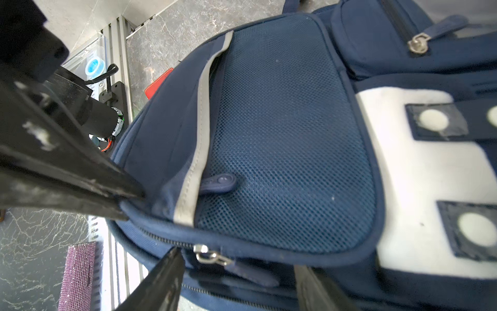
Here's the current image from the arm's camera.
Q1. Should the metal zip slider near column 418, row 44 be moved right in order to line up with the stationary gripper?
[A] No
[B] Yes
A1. [A] No

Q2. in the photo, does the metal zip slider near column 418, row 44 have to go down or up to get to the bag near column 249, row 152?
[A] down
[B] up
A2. [A] down

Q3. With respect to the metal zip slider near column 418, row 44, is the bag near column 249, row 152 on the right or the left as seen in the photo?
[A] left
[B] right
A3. [A] left

